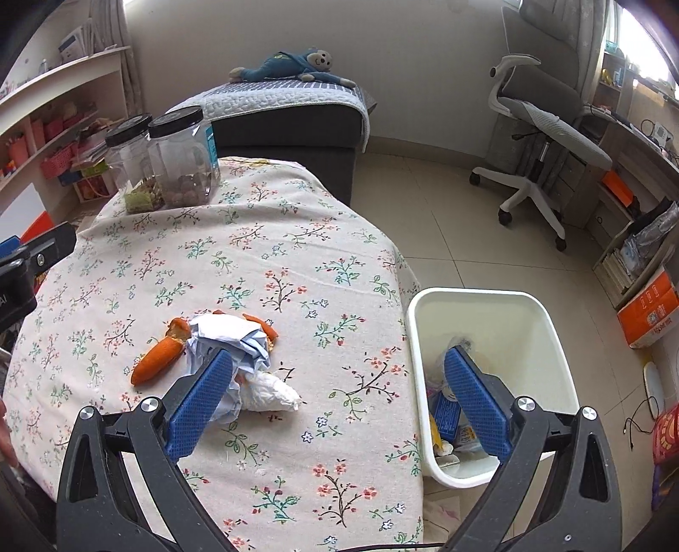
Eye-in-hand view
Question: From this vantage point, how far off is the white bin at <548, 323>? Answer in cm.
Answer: 27.2 centimetres

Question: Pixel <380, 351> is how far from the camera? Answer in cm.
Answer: 24.2 centimetres

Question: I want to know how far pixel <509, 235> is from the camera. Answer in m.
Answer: 0.851 metres

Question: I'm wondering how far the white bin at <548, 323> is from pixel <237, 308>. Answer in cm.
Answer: 39.4 centimetres

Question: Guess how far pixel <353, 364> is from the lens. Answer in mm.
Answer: 232 millimetres

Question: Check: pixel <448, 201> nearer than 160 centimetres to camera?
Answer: yes

